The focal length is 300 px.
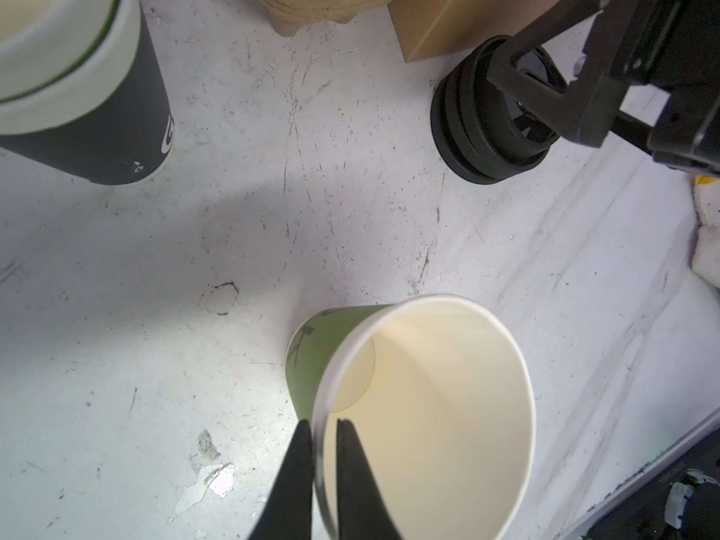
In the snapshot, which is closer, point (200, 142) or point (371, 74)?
point (200, 142)

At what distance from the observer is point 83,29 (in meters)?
0.068

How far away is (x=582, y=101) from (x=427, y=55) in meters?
0.145

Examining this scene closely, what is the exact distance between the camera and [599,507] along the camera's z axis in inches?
11.27

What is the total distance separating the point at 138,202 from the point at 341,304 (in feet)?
0.461

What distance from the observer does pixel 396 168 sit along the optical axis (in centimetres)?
22.8

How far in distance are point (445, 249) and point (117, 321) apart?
0.733 ft

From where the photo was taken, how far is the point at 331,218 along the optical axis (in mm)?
210

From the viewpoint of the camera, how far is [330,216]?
0.688 ft

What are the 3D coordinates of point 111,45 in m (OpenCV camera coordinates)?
(-0.071, -0.060, 0.079)

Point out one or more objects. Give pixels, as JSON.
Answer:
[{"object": "open green paper cup", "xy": [418, 398]}]

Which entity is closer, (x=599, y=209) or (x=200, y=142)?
(x=200, y=142)

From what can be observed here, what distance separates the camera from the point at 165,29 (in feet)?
0.578

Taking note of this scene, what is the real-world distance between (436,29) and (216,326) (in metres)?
0.230

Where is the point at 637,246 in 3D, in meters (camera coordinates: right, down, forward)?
(0.257, -0.021, 0.312)

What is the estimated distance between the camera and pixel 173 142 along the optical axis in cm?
17.7

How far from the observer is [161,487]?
0.170 metres

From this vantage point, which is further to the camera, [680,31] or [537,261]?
[537,261]
